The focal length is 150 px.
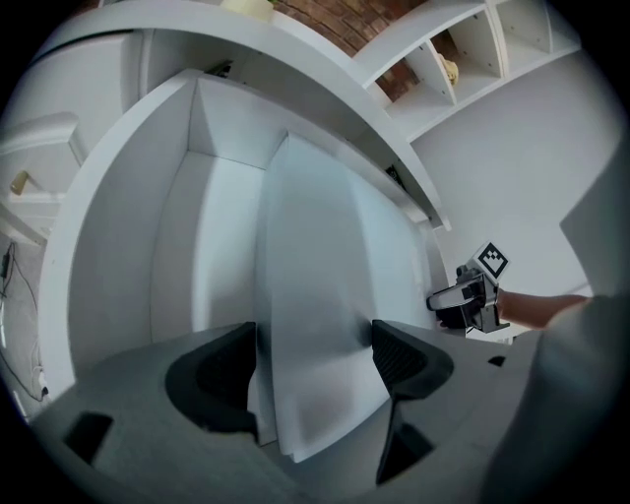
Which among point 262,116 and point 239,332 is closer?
point 239,332

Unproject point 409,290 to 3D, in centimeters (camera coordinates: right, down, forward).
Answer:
(9.6, 4.1, 13.4)

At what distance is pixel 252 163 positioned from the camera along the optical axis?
14.6cm

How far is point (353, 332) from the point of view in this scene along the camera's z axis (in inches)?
3.28

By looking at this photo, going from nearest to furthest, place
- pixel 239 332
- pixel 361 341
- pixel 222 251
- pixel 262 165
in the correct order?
pixel 239 332 < pixel 361 341 < pixel 222 251 < pixel 262 165

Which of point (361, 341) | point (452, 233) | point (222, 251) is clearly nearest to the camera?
point (361, 341)

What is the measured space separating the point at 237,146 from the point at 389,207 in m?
0.171

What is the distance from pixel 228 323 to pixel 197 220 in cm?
8.3

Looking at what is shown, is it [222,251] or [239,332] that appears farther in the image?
[222,251]

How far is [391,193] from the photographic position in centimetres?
22.6

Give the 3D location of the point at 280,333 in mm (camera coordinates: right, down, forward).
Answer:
(-15, 37, 60)

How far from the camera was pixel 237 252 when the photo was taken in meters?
0.112

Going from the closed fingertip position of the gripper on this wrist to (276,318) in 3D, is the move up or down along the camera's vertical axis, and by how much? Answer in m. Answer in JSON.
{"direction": "up", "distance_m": 0.024}

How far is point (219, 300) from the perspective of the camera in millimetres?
92

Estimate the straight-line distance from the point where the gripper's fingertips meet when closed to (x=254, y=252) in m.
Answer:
0.080

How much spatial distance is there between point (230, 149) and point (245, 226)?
8.6cm

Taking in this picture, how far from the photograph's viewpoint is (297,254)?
0.246 feet

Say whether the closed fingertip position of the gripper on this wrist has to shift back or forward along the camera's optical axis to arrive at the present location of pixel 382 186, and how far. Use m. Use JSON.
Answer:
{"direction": "forward", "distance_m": 0.098}

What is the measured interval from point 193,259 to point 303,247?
0.273ft

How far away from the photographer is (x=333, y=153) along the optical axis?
0.147 metres

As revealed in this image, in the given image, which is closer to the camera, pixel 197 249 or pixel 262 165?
pixel 197 249

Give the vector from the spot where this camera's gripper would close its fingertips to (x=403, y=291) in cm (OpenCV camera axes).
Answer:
(7.6, -1.5, 1.7)

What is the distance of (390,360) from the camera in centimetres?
6.0

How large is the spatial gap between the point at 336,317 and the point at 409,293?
10.2 centimetres

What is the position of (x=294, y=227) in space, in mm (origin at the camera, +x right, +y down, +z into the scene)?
(-11, -13, 78)

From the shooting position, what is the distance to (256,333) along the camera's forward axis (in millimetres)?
75
